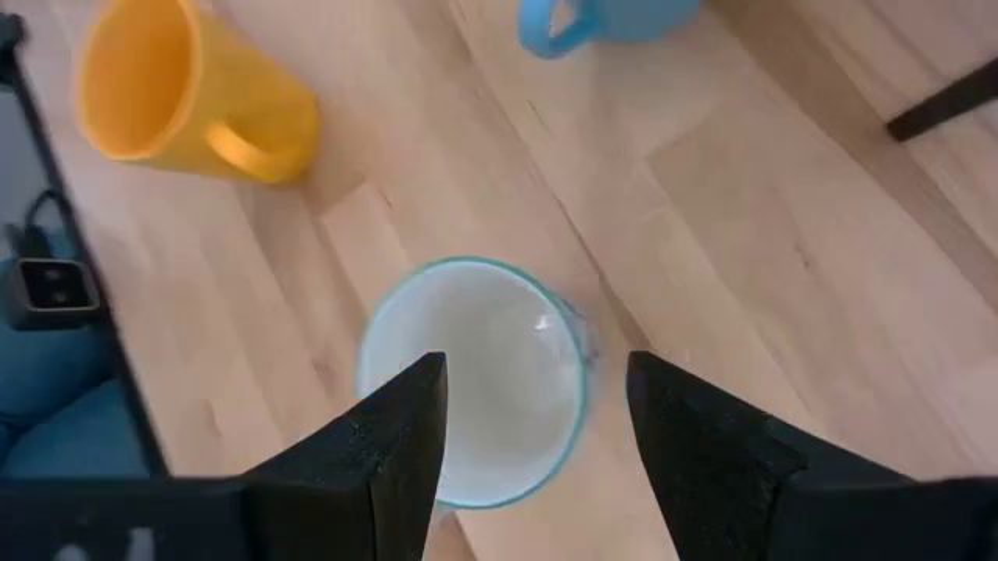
1. Is a leftward move in the image the correct choice for getting from the handle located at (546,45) to the yellow mug?
Yes.
2. If the arm picks up the handle and sets it down on the yellow mug, is its sideways motion in the image leftward?
Yes.
